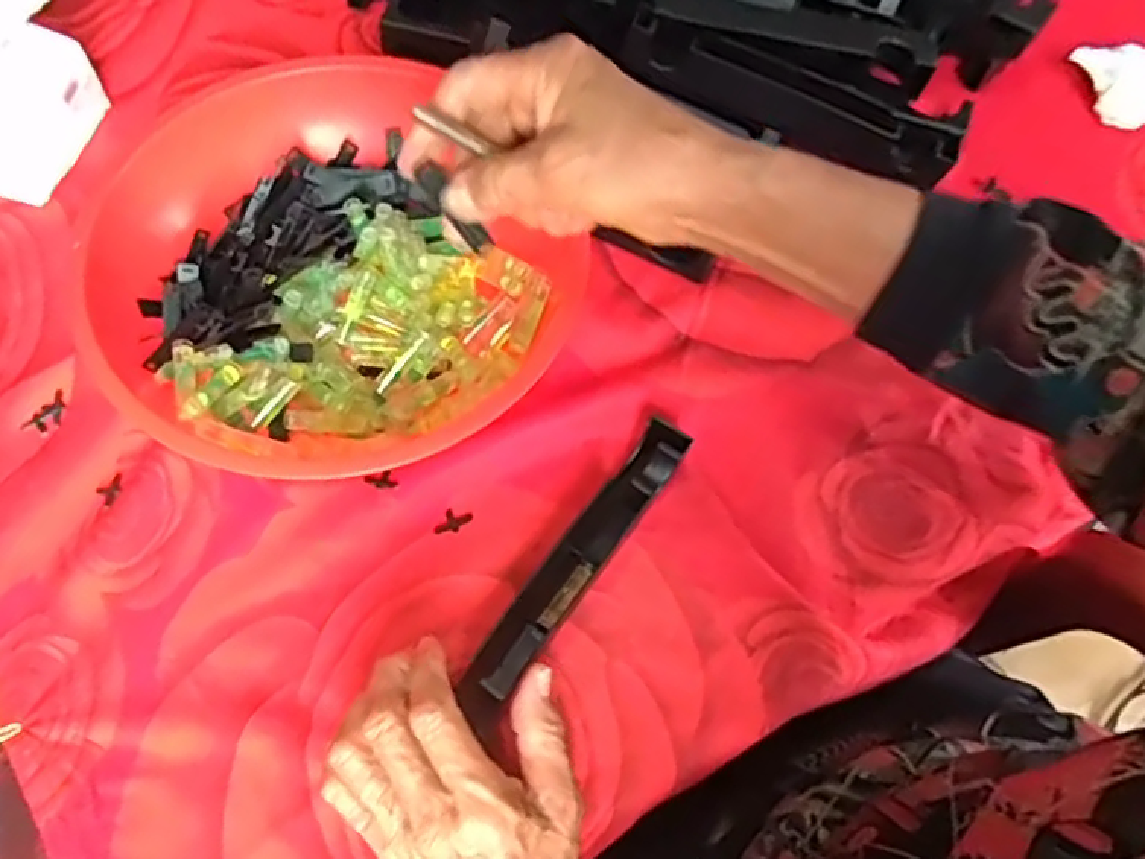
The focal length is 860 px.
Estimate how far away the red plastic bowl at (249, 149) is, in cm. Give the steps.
Edges: (78, 266), (591, 266)
Physical span ≈ 27.0 cm
Span in the image = 591 - 78 = 513 px
Depth = focal length * physical span / span in the image = 860 * 27.0 / 513 = 45.3 cm
